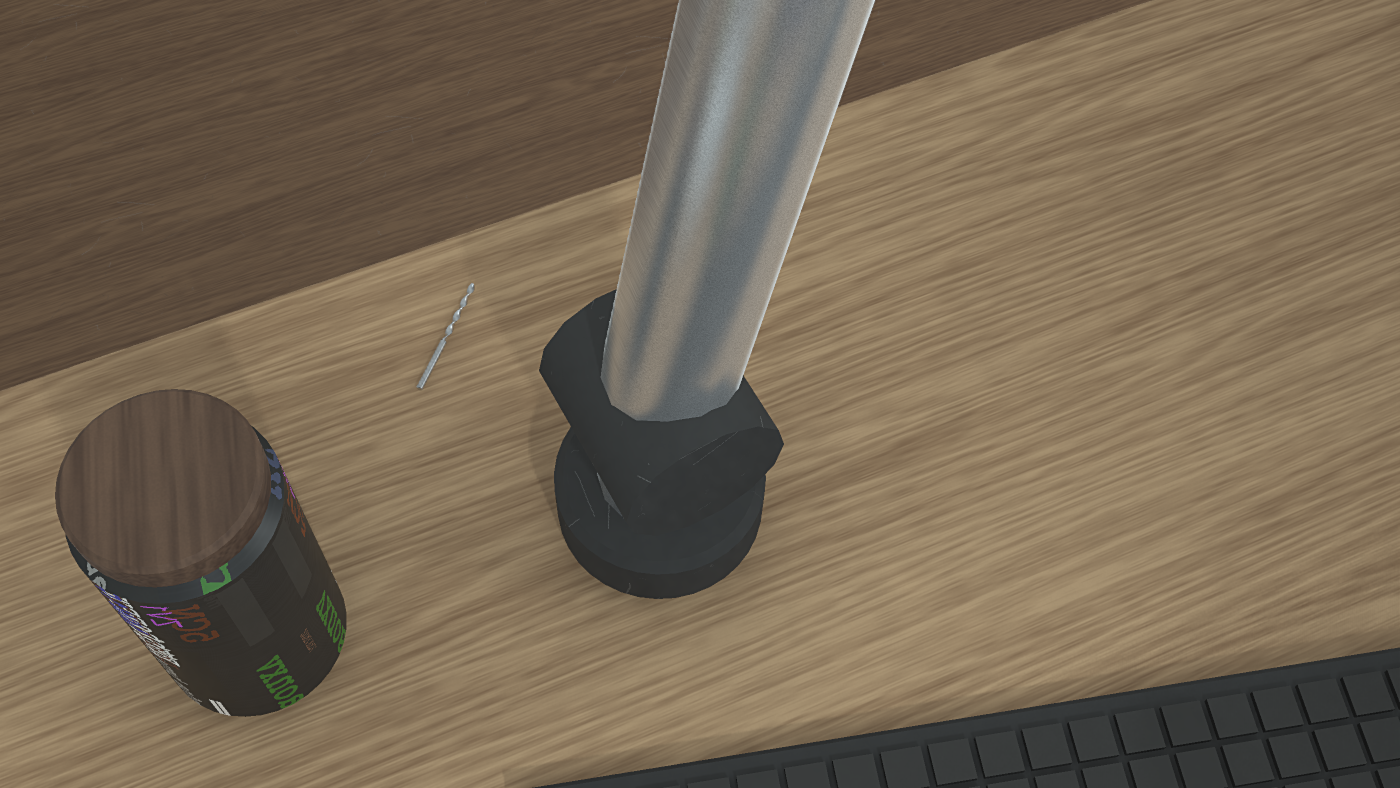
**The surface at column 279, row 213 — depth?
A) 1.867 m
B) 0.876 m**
A

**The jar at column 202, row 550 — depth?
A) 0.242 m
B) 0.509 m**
B

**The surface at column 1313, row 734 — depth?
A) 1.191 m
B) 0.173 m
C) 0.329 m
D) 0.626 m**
D

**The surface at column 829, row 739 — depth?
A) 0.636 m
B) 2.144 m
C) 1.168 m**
A

